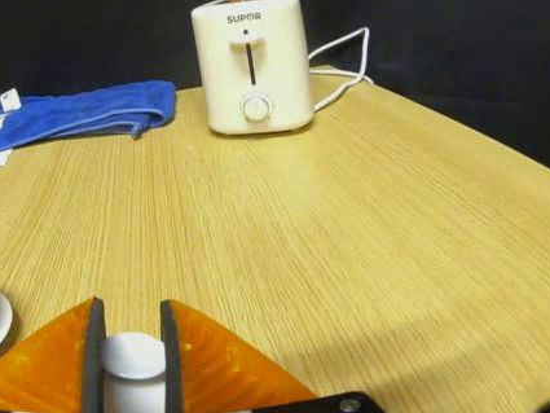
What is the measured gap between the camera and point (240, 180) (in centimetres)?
40.6

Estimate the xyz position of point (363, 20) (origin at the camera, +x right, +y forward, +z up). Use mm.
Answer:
(195, 721, 382)

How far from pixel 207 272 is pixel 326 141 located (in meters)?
0.256

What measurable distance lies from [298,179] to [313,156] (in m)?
0.058

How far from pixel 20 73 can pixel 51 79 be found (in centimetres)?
6.4

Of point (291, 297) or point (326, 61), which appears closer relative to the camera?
point (291, 297)

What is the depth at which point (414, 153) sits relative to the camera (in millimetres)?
423

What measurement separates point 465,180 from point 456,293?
0.159 metres

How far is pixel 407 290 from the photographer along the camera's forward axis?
252mm

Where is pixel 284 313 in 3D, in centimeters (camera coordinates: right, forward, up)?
(0.9, 24.5, -7.3)

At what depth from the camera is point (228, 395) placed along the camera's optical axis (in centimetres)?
10.2

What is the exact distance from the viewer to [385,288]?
256mm

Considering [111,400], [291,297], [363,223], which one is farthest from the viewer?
[363,223]

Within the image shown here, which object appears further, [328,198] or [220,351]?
[328,198]

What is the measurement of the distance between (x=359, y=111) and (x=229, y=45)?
213 millimetres

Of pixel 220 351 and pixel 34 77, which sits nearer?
pixel 220 351

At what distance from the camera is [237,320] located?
240mm

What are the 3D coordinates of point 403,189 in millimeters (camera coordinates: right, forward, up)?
(117, 363, 12)

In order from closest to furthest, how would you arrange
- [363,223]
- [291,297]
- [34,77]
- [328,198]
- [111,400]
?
[111,400]
[291,297]
[363,223]
[328,198]
[34,77]

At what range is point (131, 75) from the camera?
2.254ft

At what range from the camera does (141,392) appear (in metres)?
0.109

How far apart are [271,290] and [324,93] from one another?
0.447 metres

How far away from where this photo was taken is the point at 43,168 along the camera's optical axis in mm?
462
